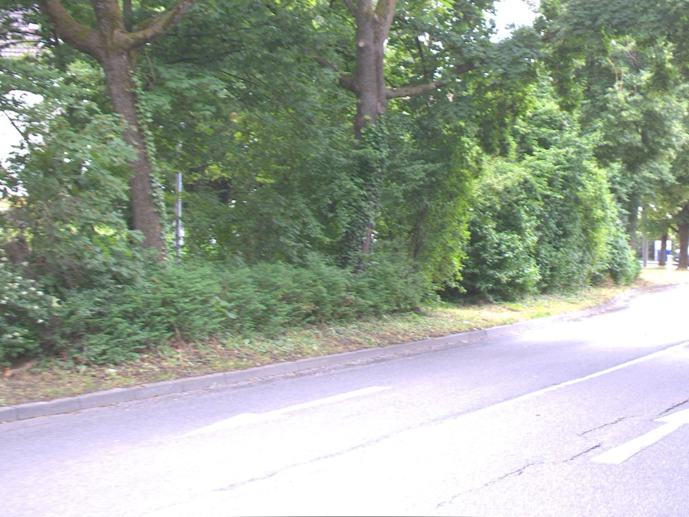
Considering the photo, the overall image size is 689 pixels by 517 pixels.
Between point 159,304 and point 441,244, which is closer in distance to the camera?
point 159,304

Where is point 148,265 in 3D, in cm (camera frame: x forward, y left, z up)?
(1661, 220, -8)

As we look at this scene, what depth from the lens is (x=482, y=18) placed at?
26.0 m

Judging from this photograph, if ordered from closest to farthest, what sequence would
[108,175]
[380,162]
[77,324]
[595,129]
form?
[77,324] → [108,175] → [380,162] → [595,129]

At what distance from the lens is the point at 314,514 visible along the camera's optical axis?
8403 mm

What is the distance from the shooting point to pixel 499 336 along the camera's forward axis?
25.6 metres

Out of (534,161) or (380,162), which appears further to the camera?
(534,161)

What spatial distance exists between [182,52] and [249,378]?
5745mm

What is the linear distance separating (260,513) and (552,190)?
2567 cm

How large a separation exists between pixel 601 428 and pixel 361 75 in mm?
12965

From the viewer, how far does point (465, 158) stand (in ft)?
87.2

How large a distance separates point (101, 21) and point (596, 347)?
29.6 feet

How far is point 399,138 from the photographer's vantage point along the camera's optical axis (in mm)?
24564

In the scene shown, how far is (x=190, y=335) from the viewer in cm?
1756

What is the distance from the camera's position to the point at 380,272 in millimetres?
23575

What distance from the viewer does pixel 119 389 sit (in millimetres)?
14564

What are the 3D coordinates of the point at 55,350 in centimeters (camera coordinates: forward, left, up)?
(1548, 303, -96)

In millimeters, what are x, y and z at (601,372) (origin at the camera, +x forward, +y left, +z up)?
(18414, -3206, -1415)

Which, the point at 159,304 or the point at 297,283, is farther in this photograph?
the point at 297,283

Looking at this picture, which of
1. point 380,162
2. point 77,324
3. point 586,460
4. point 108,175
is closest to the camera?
point 586,460

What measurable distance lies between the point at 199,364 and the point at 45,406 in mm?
3621

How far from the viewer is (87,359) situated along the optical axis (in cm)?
1551

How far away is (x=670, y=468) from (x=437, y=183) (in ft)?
53.0
